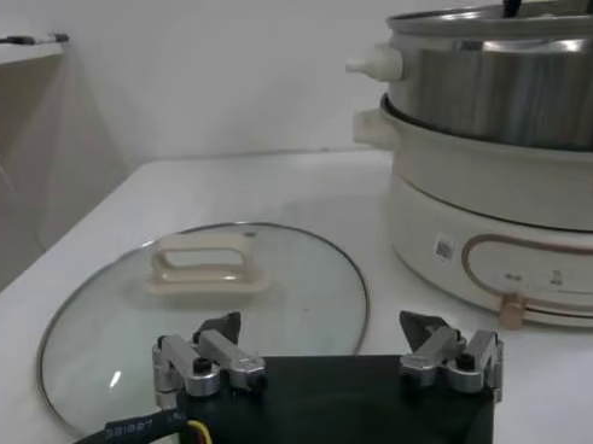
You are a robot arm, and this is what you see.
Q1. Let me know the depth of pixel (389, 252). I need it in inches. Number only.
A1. 16.4

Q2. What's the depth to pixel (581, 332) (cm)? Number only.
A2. 30.3

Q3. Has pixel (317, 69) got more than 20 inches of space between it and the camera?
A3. yes

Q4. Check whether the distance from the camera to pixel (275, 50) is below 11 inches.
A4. no

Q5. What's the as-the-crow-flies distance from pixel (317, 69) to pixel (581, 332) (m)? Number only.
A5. 0.515

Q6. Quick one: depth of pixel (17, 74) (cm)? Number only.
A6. 67.6

